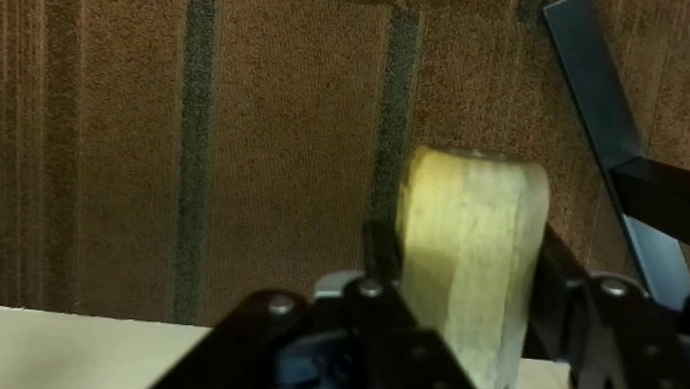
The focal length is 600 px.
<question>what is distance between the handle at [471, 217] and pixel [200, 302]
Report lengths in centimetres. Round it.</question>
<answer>101 centimetres</answer>
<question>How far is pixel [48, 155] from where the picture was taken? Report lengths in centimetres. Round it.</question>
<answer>103 centimetres</answer>
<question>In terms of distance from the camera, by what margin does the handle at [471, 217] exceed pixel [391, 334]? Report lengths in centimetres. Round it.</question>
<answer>4 centimetres</answer>
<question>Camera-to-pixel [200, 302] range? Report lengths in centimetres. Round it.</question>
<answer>108 centimetres</answer>
